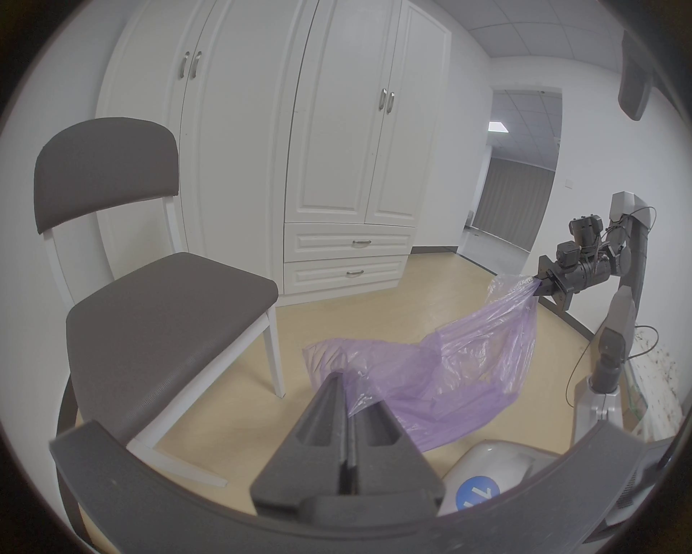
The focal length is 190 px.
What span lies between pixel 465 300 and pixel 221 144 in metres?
1.717

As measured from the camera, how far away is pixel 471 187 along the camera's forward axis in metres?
1.993

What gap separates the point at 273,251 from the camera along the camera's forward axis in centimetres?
78.1

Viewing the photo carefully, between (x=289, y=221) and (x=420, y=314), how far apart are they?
0.882 m

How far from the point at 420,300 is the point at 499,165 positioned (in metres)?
6.408

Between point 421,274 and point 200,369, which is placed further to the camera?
point 421,274

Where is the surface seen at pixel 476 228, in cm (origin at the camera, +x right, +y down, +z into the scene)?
(444.8, -169.8, 543.2)

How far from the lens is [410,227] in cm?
107.5

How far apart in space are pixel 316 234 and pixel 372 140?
506 mm

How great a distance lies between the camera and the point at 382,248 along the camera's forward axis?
1056 mm

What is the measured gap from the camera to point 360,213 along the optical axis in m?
0.885

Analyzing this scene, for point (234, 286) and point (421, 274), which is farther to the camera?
point (421, 274)

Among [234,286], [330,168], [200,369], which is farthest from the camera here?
[330,168]

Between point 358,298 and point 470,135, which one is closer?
point 358,298

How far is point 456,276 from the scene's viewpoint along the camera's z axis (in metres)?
1.694

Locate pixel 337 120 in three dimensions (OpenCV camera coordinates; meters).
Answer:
(-0.032, -0.634, 0.613)

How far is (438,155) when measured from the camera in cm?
153.2

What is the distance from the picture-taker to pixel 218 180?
54.2 centimetres

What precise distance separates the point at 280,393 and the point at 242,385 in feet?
0.496

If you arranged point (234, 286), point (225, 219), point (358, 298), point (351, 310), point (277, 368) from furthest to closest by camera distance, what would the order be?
1. point (358, 298)
2. point (351, 310)
3. point (225, 219)
4. point (277, 368)
5. point (234, 286)

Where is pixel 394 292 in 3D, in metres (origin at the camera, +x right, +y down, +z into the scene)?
(0.336, 0.098, 1.255)

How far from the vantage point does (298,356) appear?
705 millimetres

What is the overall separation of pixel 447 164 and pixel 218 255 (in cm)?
217.8
